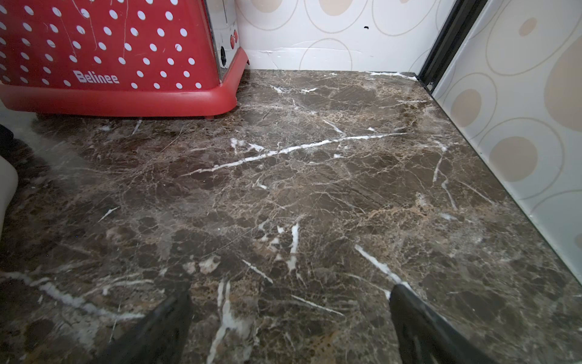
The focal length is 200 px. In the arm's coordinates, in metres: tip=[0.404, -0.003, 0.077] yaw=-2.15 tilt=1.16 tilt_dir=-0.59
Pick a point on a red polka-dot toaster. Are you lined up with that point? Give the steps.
Red polka-dot toaster: at (110, 53)
Going straight down, the gripper lands at: (288, 320)
Gap right in the image ≈ -0.185 m
Gap up in the image ≈ 0.198 m
Image right, in the arm's axes = (cos(yaw), sin(yaw)) = (cos(-2.15), sin(-2.15)) = (-0.547, -0.837)
Image up, in the arm's axes = (-sin(yaw), cos(yaw)) = (0.837, -0.547)
Move = gap right × image right + gap up × image up = -0.185 × (-0.547, -0.837) + 0.198 × (0.837, -0.547) = (0.267, 0.047) m
Goal = tip + move = (0.404, -0.003) + (0.267, 0.047) = (0.671, 0.044) m
Length of the move = √(0.267² + 0.047²) = 0.271 m
Lined up (within 0.02 m)? 0.271 ≥ 0.02, so no
